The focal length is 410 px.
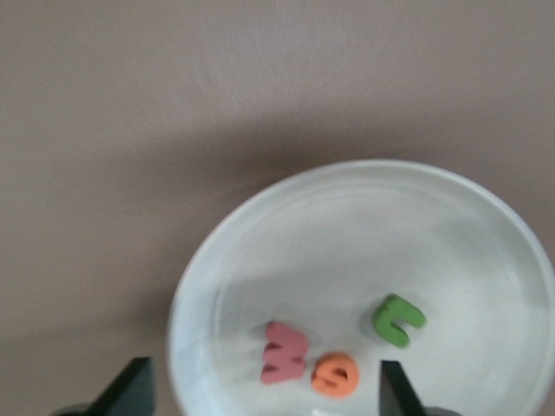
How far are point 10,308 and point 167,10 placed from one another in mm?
181

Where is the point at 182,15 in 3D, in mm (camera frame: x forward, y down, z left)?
(194, -90, 44)

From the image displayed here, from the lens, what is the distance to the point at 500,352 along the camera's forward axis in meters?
0.216

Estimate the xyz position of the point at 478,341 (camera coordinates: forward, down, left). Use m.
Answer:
(0.221, 0.076, -0.115)

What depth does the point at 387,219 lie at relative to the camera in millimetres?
209

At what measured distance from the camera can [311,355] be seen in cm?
22.8

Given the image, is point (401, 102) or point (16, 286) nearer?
point (401, 102)

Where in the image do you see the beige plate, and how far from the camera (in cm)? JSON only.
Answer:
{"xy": [378, 213], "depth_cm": 20.8}

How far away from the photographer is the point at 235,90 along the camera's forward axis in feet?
0.658

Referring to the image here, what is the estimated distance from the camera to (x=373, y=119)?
0.662 ft

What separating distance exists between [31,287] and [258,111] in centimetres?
15.8

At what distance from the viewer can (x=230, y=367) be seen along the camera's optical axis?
226 mm

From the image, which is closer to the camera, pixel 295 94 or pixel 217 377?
pixel 295 94

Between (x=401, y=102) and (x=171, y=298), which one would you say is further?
(x=171, y=298)

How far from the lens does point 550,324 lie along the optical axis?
0.197 meters

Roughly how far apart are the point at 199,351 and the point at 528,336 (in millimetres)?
178

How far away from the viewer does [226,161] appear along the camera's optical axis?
0.208 metres

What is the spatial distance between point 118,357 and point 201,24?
7.35 inches
